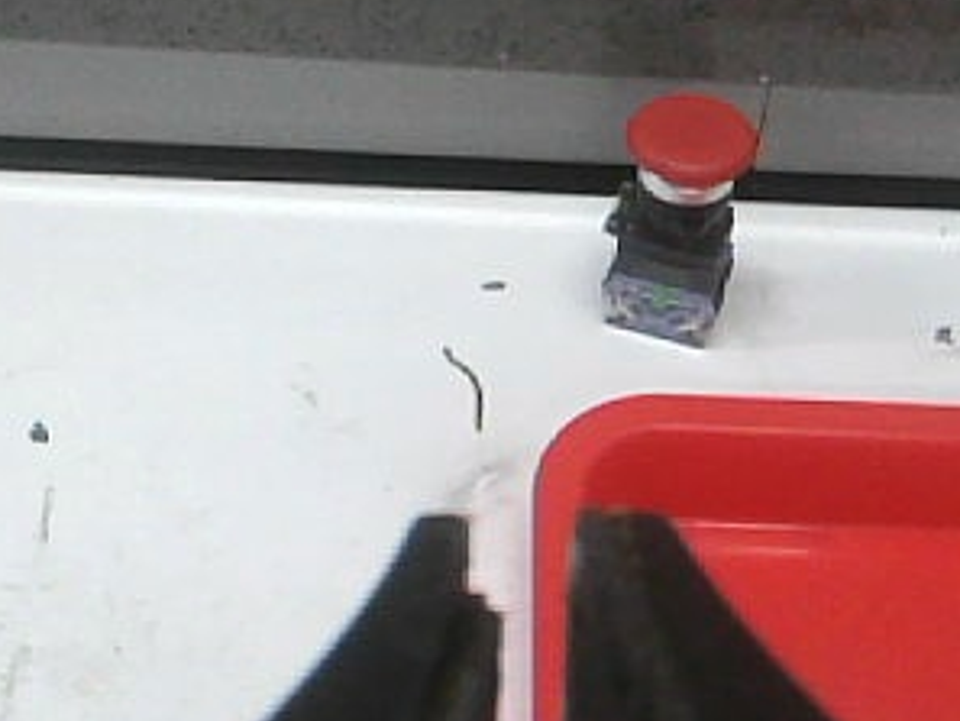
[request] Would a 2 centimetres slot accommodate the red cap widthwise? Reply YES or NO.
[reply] NO
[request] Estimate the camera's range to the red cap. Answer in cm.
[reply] 45.8
